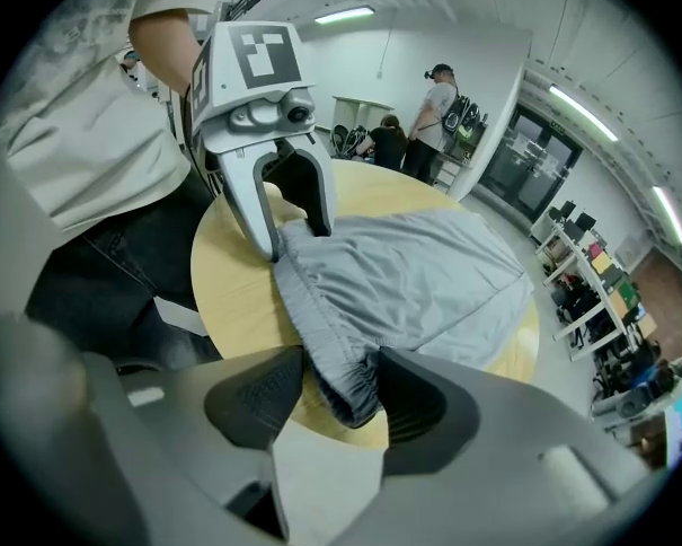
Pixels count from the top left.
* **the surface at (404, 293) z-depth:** 15.8 centimetres.
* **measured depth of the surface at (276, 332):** 12.4 centimetres.
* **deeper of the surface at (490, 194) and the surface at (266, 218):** The surface at (490, 194).
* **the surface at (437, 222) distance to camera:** 25.4 centimetres.
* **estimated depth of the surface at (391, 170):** 46.1 centimetres.
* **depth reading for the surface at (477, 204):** 291.3 centimetres.
